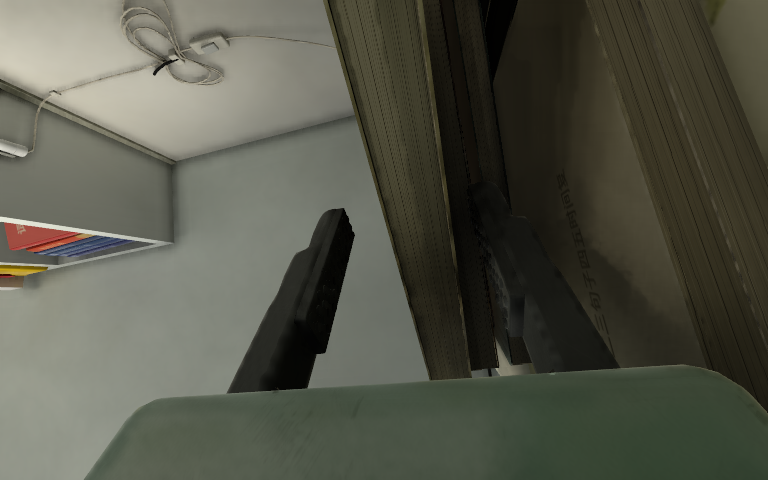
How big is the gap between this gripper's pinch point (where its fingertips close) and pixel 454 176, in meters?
0.031

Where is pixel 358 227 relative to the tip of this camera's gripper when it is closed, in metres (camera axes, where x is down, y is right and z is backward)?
(-0.013, -0.072, -0.583)

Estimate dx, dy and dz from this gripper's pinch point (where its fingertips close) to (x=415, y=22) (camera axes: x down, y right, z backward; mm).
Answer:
(-20, -5, 82)

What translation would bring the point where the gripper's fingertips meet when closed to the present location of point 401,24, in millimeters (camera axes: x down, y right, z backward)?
(-20, -7, 82)

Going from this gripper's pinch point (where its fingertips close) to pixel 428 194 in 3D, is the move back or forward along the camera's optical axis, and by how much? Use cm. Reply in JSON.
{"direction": "back", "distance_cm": 6.3}

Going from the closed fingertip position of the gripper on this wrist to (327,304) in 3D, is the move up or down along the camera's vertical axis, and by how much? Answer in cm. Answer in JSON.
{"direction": "down", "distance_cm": 3.7}

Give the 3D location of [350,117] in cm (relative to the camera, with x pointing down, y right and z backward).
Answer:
(-31.6, -8.6, -76.3)

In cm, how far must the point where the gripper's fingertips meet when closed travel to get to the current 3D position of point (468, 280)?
5.7

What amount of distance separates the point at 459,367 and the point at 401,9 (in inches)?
4.28

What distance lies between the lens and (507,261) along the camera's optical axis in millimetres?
77

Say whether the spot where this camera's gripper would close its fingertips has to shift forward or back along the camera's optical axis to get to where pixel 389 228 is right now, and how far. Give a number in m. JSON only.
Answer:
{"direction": "back", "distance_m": 0.059}

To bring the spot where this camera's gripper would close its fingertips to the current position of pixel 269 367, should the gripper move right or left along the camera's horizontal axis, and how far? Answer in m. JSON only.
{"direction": "left", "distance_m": 0.036}

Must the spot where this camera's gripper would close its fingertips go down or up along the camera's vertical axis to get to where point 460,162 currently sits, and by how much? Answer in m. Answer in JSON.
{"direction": "up", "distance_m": 0.021}

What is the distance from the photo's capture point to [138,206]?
2.359 feet

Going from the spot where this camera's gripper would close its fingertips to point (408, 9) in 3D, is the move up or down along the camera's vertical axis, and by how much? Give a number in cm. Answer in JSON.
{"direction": "up", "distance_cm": 2.2}

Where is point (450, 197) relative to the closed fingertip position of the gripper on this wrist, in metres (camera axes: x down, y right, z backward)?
(-0.004, 0.023, -0.015)

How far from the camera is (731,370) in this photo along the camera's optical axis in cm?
5.2

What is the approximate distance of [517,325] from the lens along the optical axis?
0.242ft
